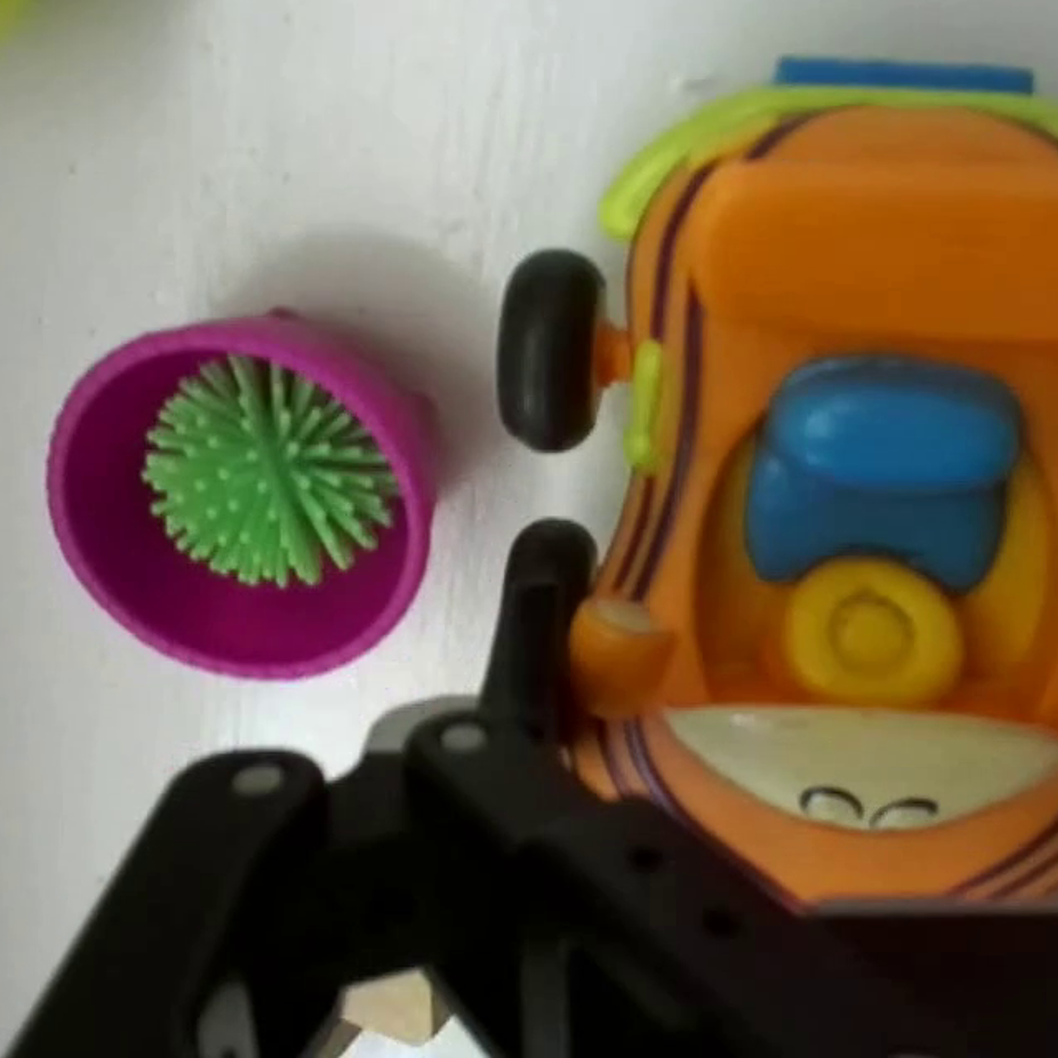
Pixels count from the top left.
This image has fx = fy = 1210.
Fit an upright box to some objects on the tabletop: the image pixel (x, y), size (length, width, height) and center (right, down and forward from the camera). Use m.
1. purple plastic cup: [104, 528]; [0.058, 0.055, 0.036]; [-0.041, -0.009, 0.201] m

